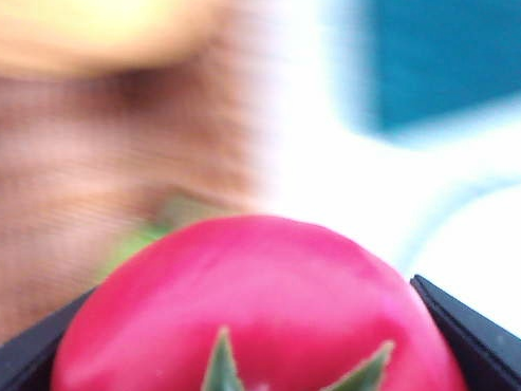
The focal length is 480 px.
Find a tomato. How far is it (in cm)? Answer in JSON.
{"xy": [305, 301], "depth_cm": 8.3}
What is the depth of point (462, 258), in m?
0.284
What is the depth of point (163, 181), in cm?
21.5
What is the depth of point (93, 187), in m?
0.206
